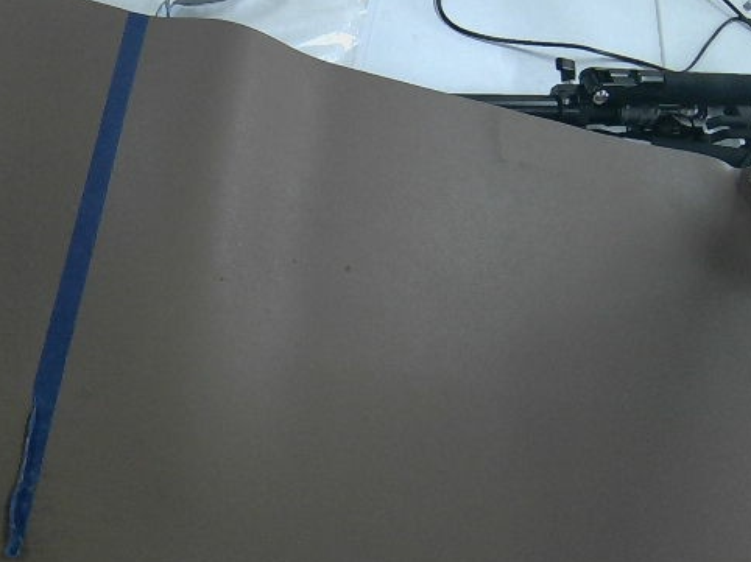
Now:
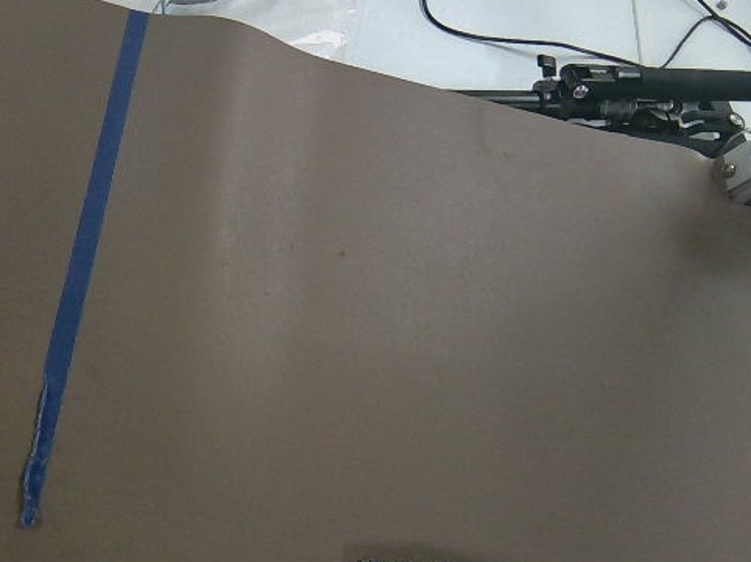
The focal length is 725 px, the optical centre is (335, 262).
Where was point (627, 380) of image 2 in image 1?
[647, 403]
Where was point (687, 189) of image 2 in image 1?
[713, 200]
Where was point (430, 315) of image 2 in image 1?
[440, 333]
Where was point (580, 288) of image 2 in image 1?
[598, 306]
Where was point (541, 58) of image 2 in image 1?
[559, 61]
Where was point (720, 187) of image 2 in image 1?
[747, 199]
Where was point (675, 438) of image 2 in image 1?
[697, 465]
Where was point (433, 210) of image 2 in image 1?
[445, 223]
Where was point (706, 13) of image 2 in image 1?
[732, 13]
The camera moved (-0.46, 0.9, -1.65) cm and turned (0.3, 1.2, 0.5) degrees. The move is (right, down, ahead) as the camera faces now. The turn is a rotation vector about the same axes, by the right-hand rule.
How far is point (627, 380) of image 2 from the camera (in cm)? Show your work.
Same point in image 1: (647, 403)
Lens distortion: small
Without the rotation = (647, 403) rotated by (-0.3, -1.2, -0.5) degrees = (631, 403)
Disparity in y = 403 − 380 = 23 px
Pixels from centre = 403 − 262 = 141 px
Depth = (focal length × move down − pixels from centre × move ahead) ÷ disparity = (725 × 0.9 − 141 × (-1.65)) ÷ 23 = (652.5 − (-232.65)) ÷ 23 = 885.15 ÷ 23 = 38.5 cm
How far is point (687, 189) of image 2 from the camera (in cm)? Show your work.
Same point in image 1: (713, 200)
Lens distortion: small
Without the rotation = (713, 200) rotated by (-0.3, -1.2, -0.5) degrees = (693, 201)
Disparity in y = 201 − 189 = 12 px
Pixels from centre = 201 − 262 = -61 px
Depth = (focal length × move down − pixels from centre × move ahead) ÷ disparity = (725 × 0.9 − (-61) × (-1.65)) ÷ 12 = (652.5 − 100.65) ÷ 12 = 551.85 ÷ 12 = 46.0 cm
